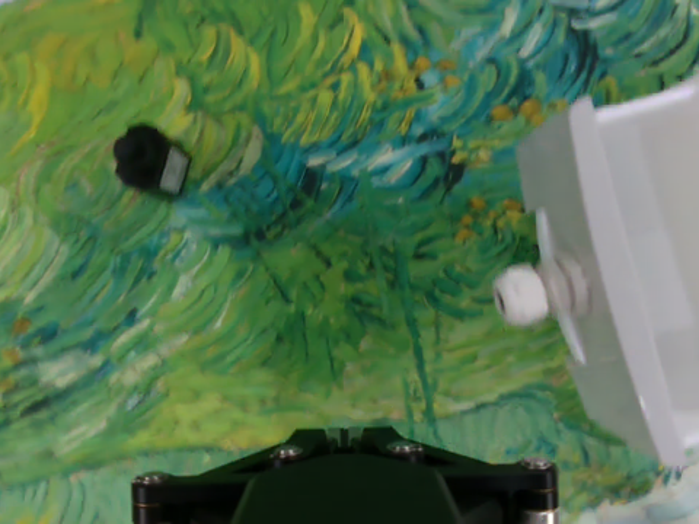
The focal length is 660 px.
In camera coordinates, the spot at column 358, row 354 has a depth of 46.2 cm.
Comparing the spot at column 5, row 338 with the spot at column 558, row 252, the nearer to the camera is the spot at column 558, row 252.
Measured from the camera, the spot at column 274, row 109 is 45.7 cm away.
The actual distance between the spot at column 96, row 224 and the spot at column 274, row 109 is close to 14.5 cm.
